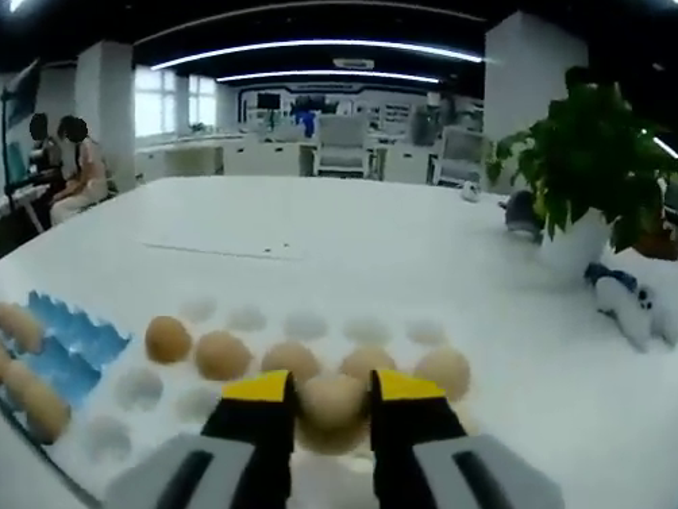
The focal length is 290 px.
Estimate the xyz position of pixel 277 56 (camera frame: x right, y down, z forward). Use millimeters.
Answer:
(-1299, -4223, 4876)

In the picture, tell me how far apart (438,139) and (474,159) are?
696mm

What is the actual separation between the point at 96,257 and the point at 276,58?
6.314 metres

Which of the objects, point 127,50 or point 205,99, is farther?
point 205,99

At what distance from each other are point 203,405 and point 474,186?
0.875 m

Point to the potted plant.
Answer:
(584, 168)

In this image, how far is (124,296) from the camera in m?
0.285

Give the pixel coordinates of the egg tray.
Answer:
(70,334)

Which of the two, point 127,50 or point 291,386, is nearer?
point 291,386

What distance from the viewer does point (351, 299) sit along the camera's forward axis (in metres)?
0.324

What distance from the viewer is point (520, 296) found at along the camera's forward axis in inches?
12.87

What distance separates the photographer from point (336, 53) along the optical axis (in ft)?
16.064

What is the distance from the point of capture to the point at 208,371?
0.569 feet

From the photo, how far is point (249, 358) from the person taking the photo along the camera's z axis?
18.7 cm

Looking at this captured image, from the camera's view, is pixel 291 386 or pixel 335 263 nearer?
pixel 291 386

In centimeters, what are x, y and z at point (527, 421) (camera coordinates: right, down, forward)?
(15.0, 13.6, 16.0)

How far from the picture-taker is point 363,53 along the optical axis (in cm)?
482.4

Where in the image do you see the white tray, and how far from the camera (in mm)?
[141,384], 153 mm

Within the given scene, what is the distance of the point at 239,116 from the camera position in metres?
5.487

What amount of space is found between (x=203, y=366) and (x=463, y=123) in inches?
253.22
